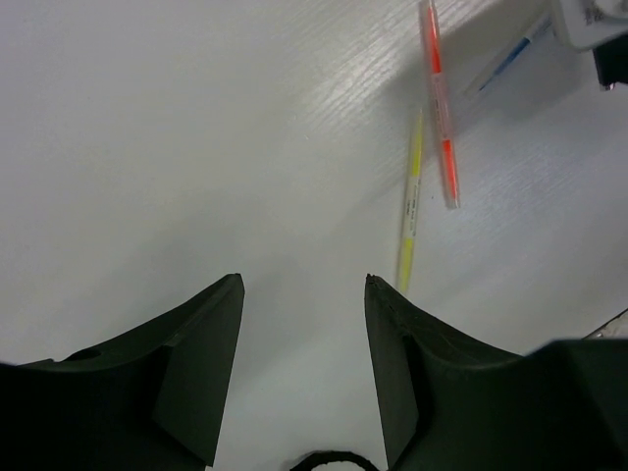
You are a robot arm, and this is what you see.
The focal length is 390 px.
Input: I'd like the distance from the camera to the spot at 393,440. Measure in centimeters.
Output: Around 10.0 centimeters.
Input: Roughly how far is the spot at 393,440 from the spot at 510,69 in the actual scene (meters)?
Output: roughly 0.285 meters
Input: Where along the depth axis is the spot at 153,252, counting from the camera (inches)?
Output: Looks like 11.7 inches.
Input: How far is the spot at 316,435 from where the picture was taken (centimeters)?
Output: I'd say 34.0 centimeters.
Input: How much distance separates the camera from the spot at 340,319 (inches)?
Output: Depth: 12.5 inches.
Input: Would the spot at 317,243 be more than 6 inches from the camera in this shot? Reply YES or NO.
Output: YES.
